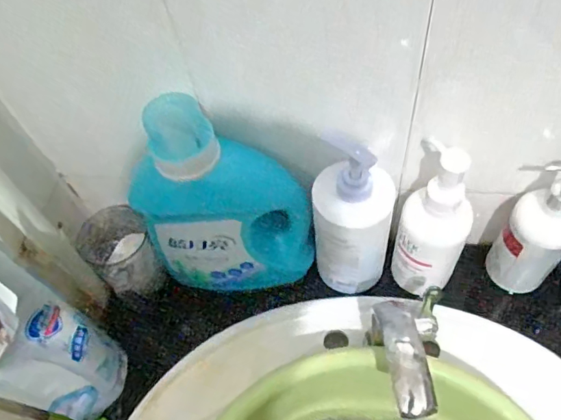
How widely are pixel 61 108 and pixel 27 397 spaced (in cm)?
30.7

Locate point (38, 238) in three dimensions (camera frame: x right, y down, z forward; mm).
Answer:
(-252, 30, 528)

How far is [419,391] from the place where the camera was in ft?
1.290

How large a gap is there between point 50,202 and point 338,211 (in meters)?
0.361

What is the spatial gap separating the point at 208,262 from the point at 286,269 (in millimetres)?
95

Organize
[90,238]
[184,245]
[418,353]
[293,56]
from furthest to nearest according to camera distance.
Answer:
[90,238], [184,245], [293,56], [418,353]

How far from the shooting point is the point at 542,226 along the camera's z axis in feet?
1.580

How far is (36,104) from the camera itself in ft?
1.783

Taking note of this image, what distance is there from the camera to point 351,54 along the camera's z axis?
0.476m

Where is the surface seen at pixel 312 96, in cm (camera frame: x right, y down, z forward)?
(3.1, -11.2, 47.6)

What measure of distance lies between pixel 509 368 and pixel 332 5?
0.440 meters

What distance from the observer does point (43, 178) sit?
588 millimetres

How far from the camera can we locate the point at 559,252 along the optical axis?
495mm

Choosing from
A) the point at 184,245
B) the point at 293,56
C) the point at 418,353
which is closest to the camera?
the point at 418,353

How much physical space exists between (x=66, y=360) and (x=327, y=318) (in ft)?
0.890

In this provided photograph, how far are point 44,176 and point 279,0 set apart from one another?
13.65 inches

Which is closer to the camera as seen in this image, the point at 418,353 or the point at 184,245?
the point at 418,353

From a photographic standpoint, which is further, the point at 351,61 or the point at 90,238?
the point at 90,238

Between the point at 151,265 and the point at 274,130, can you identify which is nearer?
the point at 274,130

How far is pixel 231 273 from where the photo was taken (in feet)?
1.885

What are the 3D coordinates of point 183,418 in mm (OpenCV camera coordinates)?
(-104, 225, 531)

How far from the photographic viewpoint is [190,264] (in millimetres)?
564

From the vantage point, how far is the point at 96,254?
600mm
